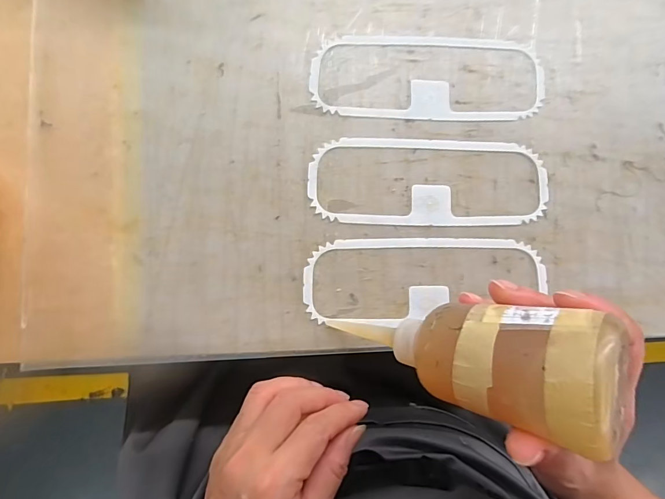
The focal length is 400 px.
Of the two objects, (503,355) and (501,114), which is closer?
(503,355)

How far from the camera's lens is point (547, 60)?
0.333 meters

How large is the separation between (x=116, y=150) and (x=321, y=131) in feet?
0.503

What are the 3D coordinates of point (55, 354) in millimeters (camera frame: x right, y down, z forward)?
(-194, 74, 279)

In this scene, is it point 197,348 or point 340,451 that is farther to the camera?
point 197,348

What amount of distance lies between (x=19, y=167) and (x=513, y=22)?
0.398 meters

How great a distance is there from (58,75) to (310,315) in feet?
0.836

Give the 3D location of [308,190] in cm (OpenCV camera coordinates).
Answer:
(-1.9, -4.5, 30.7)

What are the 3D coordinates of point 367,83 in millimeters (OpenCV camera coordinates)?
(28, -132, 316)

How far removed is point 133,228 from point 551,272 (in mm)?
326

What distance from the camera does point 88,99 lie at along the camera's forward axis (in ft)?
0.959

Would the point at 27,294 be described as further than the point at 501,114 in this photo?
No

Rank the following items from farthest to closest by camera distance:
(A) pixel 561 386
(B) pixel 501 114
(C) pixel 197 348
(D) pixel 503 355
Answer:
1. (B) pixel 501 114
2. (C) pixel 197 348
3. (D) pixel 503 355
4. (A) pixel 561 386

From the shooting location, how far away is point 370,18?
0.320 m

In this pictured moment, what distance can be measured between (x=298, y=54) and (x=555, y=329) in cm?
26.3

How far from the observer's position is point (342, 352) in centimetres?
30.3

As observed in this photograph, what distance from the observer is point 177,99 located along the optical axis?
30.1 cm

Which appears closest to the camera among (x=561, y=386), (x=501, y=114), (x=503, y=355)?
(x=561, y=386)

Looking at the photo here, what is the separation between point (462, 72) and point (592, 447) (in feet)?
0.913

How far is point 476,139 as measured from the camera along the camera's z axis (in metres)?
0.324

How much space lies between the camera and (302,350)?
300 millimetres

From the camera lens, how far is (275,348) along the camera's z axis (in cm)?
29.9

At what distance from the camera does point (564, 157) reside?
0.330 meters
